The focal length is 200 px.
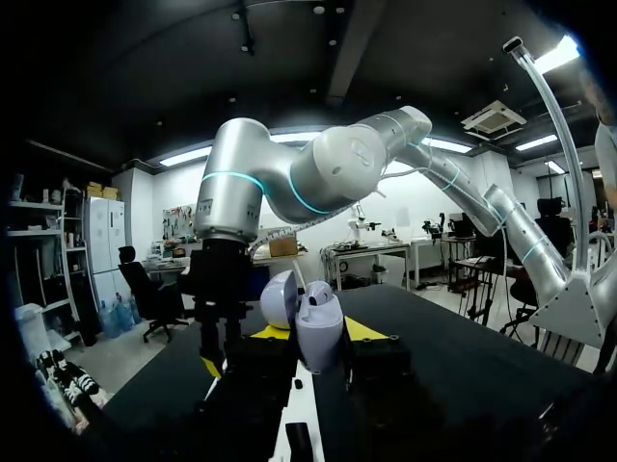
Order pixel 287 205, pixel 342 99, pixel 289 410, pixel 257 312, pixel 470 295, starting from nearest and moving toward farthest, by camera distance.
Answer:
pixel 289 410 → pixel 287 205 → pixel 257 312 → pixel 470 295 → pixel 342 99

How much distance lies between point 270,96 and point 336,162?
3217mm

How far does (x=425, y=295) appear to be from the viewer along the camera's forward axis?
257.6cm

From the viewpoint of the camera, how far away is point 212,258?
0.22 meters

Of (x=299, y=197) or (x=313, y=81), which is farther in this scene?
(x=313, y=81)

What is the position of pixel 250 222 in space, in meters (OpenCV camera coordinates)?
(-0.093, -0.025, 0.249)

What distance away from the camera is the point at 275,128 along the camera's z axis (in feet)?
8.82

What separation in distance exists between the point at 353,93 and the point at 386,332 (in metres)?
3.41

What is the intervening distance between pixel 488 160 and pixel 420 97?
2214mm

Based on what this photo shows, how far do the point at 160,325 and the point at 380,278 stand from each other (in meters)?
3.18

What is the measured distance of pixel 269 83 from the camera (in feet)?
7.14

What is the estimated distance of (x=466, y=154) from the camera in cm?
355.6

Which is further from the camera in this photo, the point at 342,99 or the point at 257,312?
the point at 342,99

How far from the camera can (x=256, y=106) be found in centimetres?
262.0

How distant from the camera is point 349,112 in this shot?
2.87m

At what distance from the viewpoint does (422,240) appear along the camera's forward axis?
106.33 inches

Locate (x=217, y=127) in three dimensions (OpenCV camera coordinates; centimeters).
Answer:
(-179.6, -196.6, 273.1)
